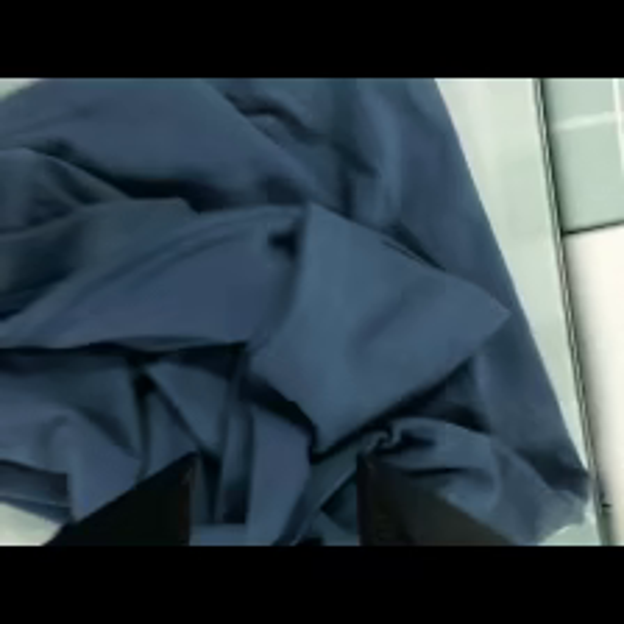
Check which of point (204, 188) and point (619, 274) is farther from the camera.
Answer: Probably point (619, 274).
what is distance of point (558, 344) to the camera
Answer in cm.
Answer: 31.9 cm from the camera.
Estimate the camera's range to point (252, 168). Answer in cm.
Answer: It's 27.3 cm away.
